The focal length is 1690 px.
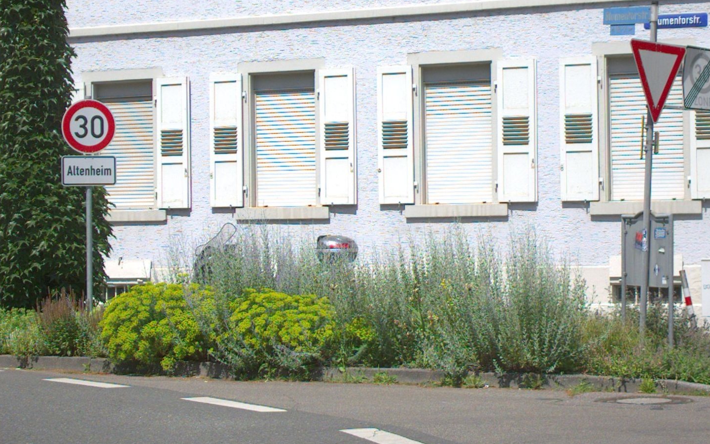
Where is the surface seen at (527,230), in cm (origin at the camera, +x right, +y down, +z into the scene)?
(229, 11, 2246)

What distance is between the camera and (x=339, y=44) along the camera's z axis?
23.5 m

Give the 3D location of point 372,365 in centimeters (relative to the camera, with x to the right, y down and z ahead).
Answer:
(16, 134, 1586)

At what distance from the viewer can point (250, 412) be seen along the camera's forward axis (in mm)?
12965

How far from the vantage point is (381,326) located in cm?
1583

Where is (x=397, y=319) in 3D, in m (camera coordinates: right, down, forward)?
(0.40, 0.90, 15.82)

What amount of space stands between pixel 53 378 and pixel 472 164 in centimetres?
789

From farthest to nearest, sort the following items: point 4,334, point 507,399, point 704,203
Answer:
1. point 704,203
2. point 4,334
3. point 507,399

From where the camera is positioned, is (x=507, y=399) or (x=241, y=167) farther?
(x=241, y=167)

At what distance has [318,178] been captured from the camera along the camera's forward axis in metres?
23.8

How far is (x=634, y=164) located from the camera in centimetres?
2209

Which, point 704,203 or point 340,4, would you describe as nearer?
point 704,203

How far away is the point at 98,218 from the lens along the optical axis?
19.2m

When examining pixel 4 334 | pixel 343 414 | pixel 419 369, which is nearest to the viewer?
pixel 343 414

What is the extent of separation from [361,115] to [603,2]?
367cm

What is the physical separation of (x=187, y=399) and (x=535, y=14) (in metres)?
10.0

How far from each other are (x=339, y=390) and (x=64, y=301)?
5.21m

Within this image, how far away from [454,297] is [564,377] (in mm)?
1712

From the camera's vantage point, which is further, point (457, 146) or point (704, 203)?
point (457, 146)

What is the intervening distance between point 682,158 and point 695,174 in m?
0.28

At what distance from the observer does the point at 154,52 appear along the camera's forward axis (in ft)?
80.6

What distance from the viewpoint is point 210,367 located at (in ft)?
54.4

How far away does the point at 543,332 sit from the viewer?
14.8 metres
